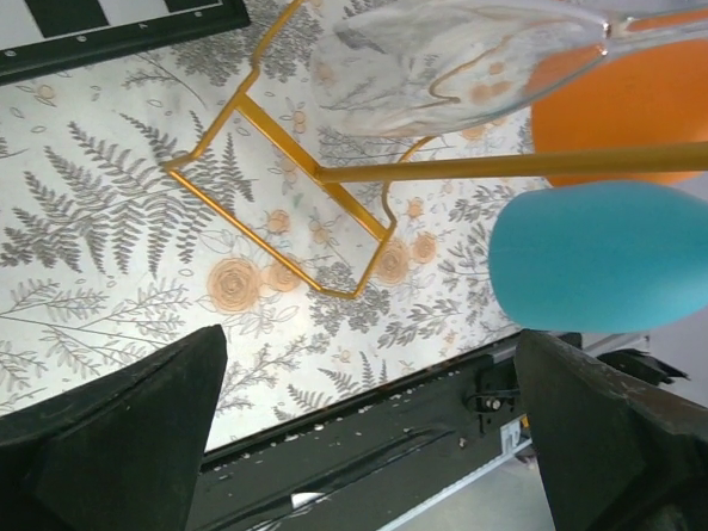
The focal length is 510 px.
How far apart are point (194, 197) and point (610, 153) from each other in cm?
25.7

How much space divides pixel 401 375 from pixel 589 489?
381 millimetres

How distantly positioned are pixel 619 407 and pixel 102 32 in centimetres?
31.7

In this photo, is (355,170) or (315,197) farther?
(315,197)

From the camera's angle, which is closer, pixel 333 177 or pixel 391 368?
pixel 333 177

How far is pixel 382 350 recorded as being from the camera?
1.496 ft

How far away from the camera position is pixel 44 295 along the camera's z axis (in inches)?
11.86

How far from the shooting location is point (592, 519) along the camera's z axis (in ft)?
0.311

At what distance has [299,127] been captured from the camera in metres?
0.393

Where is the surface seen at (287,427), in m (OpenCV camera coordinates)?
(-0.052, 0.128, 0.403)

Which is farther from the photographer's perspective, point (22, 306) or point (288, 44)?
point (288, 44)

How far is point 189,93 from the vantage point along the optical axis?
1.125 feet

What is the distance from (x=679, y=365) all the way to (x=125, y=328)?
785 mm

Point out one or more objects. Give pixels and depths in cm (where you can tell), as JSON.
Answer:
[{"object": "teal glass", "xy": [635, 255]}, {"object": "gold rail", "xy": [611, 160], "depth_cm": 19.8}]

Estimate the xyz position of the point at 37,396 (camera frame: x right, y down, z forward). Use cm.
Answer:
(-18.3, 7.6, 30.2)

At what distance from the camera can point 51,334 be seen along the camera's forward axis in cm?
30.4

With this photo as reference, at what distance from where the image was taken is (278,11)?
377 mm

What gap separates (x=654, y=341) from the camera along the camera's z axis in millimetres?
783
